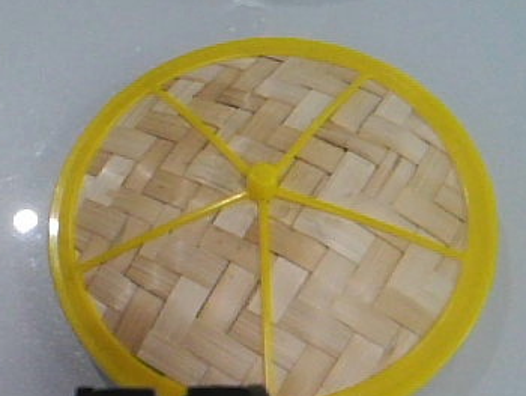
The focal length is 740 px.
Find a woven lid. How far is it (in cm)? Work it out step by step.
Location: (274, 211)
Edge pixels: (56, 197), (491, 265)
Apparent size = sqrt((491 - 56)^2 + (265 - 197)^2) = 440 px
Physical size ≈ 21.4 cm
Depth = focal length * physical size / apparent size = 740 * 21.4 / 440 = 36.0 cm
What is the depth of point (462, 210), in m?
0.356
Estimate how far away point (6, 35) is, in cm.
46.4
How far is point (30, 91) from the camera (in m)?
0.443
